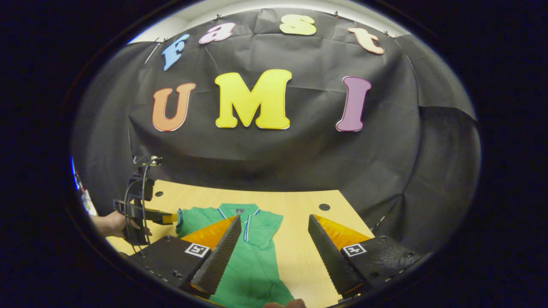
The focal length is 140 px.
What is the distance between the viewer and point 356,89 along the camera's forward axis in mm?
450

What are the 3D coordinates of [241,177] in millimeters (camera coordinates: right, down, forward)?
(-147, 57, 688)

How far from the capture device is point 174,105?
0.54 metres

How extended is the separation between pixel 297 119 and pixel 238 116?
253 mm

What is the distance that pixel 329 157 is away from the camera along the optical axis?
0.62 metres

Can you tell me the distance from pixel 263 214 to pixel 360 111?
64.6cm

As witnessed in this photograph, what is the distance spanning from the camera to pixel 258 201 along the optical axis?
58.3cm

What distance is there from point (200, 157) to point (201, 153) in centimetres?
2.5

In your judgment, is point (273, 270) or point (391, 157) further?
point (391, 157)

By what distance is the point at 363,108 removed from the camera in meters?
0.49

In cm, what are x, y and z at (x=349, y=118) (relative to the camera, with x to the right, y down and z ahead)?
(34.2, -24.4, 52.0)

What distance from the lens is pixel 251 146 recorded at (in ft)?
2.02

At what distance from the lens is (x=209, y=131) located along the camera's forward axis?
1.953ft

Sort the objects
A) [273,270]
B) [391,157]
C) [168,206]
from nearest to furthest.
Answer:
1. [273,270]
2. [168,206]
3. [391,157]

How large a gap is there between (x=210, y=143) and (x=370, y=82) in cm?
84.3

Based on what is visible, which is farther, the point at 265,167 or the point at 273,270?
the point at 265,167

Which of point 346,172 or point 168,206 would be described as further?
point 346,172

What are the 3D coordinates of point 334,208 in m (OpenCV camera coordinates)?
(0.273, 0.200, 0.542)

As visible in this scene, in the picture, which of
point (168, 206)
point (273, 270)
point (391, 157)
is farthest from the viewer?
point (391, 157)

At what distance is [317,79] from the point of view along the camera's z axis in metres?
0.46

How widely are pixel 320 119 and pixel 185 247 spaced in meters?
0.61

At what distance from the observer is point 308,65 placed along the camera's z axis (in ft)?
1.45

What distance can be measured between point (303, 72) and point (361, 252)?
0.65m
